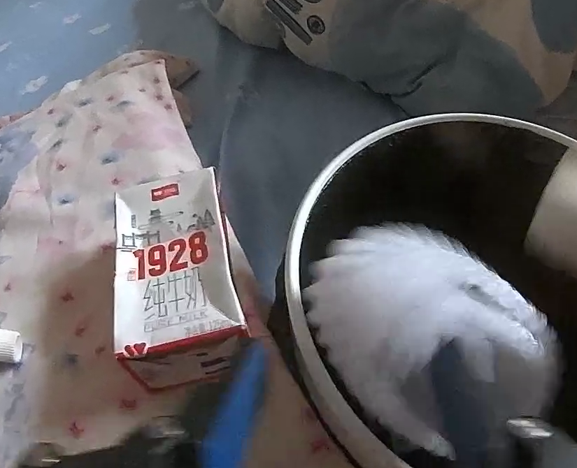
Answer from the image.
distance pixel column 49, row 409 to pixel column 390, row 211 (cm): 18.9
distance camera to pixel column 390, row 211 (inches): 8.7
